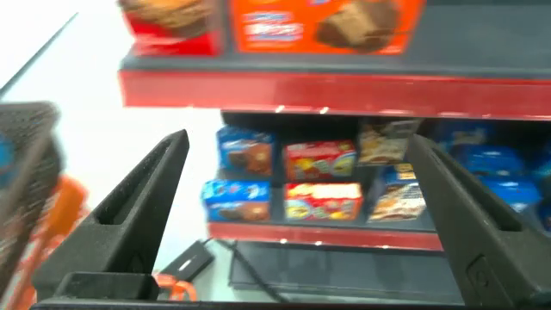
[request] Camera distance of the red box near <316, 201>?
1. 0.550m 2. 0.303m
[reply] 1
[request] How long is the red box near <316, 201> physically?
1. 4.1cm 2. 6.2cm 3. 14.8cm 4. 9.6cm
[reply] 3
